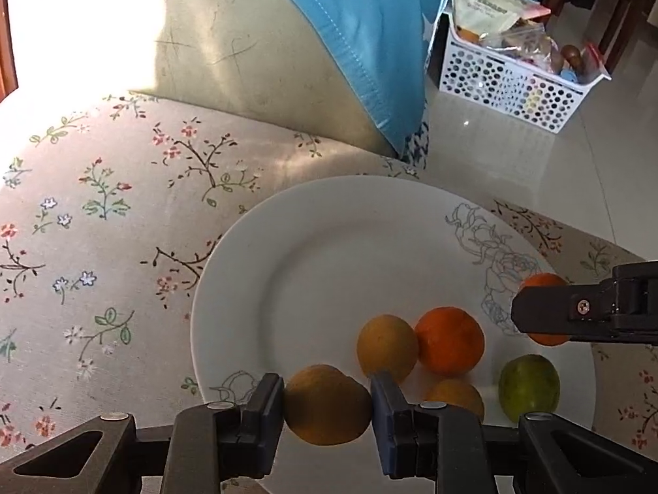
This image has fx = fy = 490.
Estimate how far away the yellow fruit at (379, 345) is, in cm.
21.8
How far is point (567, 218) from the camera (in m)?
0.923
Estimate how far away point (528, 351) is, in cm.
23.9
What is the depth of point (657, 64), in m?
2.160
